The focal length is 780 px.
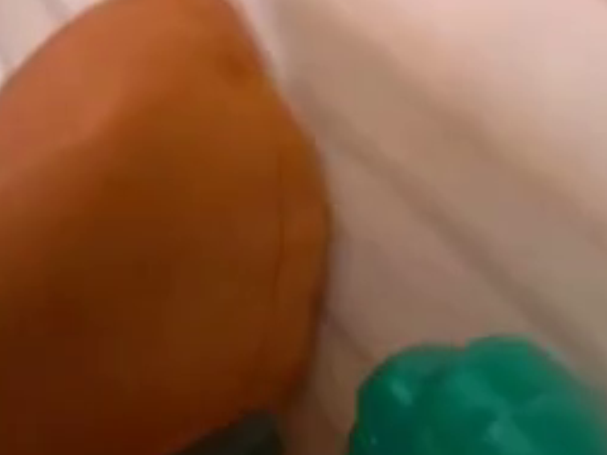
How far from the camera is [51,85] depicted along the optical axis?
0.15 meters

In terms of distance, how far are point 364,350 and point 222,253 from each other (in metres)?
0.05

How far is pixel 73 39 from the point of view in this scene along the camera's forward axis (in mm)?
161

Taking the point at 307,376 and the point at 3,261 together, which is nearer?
the point at 3,261

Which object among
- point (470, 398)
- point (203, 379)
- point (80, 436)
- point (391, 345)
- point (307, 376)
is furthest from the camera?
point (307, 376)

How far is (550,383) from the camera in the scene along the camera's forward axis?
4.36 inches

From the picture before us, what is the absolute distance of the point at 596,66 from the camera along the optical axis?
135 mm

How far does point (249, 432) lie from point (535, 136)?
0.268 ft

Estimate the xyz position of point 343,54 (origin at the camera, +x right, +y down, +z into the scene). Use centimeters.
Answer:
(1.0, -3.7, 17.7)

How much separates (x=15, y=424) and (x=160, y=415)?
0.03 metres

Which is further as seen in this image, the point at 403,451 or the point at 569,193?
the point at 569,193

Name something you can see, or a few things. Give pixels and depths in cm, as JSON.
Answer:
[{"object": "orange cloth", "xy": [15, 287], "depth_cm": 12.0}]

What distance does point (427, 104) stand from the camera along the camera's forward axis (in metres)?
0.16

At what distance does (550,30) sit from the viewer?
0.462 ft

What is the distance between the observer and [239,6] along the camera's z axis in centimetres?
19.4

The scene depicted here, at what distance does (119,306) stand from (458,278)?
0.07m

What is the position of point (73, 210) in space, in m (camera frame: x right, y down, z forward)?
(-0.034, -0.002, 0.130)

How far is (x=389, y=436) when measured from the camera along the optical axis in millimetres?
117
